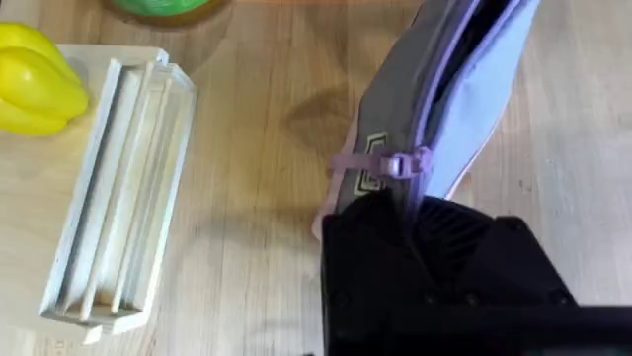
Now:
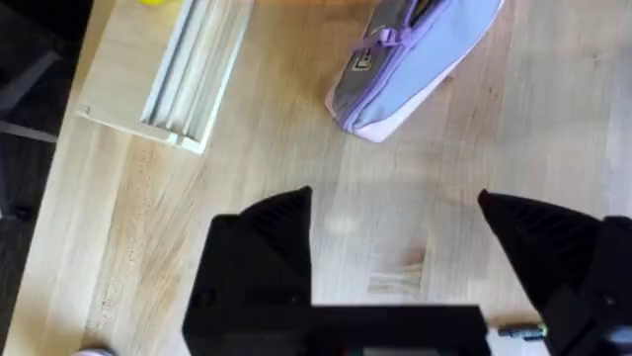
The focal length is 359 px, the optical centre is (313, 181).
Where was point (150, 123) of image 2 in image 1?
[59, 306]
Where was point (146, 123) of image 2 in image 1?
[52, 312]
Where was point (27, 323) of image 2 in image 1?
out of view
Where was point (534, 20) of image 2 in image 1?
[552, 89]
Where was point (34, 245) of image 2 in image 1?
out of view
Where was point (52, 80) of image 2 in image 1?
out of view
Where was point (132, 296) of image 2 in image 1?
out of view
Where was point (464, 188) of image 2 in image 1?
hidden
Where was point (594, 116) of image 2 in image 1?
out of view
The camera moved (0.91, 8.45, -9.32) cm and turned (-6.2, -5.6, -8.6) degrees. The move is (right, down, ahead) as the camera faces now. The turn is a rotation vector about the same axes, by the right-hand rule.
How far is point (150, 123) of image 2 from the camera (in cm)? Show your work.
In image 1: (59, 306)
Lens distortion: small
Without the rotation = (59, 306) rotated by (6.2, 5.6, 8.6) degrees = (102, 225)
Shift in y = 225 − 123 = 102 px
Pixels from centre = 225 − 181 = 44 px
Depth = (focal length × move down − pixels from centre × move ahead) ÷ shift = (359 × 8.45 − 44 × (-9.32)) ÷ 102 = (3033.55 − (-410.08)) ÷ 102 = 3443.63 ÷ 102 = 33.8 cm
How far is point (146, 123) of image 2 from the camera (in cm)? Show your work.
In image 1: (52, 312)
Lens distortion: small
Without the rotation = (52, 312) rotated by (6.2, 5.6, 8.6) degrees = (96, 229)
Shift in y = 229 − 123 = 106 px
Pixels from centre = 229 − 181 = 48 px
Depth = (focal length × move down − pixels from centre × move ahead) ÷ shift = (359 × 8.45 − 48 × (-9.32)) ÷ 106 = (3033.55 − (-447.36)) ÷ 106 = 3480.91 ÷ 106 = 32.8 cm
